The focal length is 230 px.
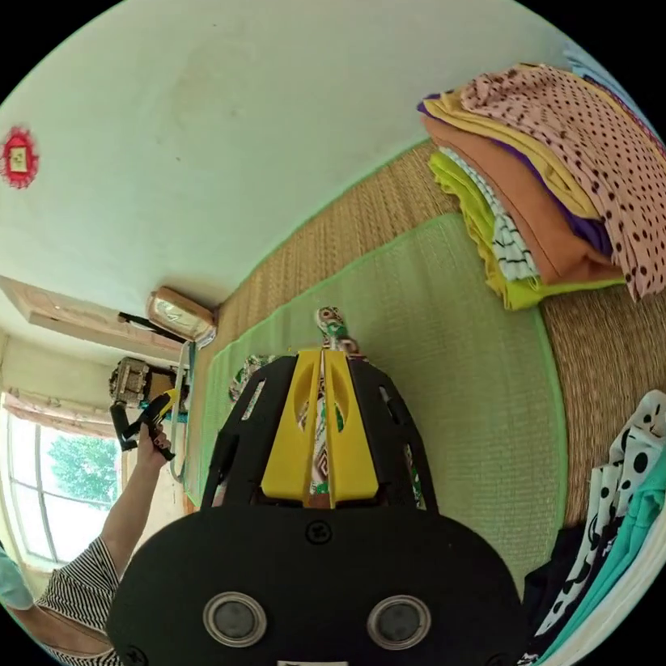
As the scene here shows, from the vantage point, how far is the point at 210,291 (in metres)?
0.927

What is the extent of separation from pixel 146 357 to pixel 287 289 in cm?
205.9

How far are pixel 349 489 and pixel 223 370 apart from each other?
0.911 m

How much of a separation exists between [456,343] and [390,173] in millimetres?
396

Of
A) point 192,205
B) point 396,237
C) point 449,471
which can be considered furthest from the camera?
point 192,205

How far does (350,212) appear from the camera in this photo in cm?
49.4

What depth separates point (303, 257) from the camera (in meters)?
0.588

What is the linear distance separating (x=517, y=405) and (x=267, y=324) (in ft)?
1.993

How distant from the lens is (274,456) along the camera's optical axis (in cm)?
6.3

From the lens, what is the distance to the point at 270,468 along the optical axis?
2.32 inches

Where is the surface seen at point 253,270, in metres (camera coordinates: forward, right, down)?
(0.818, -0.297, -0.241)

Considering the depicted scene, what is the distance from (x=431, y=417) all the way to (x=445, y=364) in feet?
0.234

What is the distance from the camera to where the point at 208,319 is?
0.994 meters

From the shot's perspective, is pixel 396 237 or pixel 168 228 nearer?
pixel 396 237

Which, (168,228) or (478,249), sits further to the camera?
(168,228)

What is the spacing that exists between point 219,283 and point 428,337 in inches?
34.06

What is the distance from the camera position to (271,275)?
2.301ft

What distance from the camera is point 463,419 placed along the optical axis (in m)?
0.241

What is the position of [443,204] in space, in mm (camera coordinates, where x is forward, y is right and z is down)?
(327, 186, -218)

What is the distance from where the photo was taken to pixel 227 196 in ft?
1.702

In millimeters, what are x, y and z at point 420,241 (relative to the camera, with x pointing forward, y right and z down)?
(345, 143, -151)

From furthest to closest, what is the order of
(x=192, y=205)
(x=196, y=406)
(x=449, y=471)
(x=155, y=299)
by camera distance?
(x=196, y=406) → (x=155, y=299) → (x=192, y=205) → (x=449, y=471)

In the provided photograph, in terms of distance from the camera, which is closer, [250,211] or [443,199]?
[443,199]
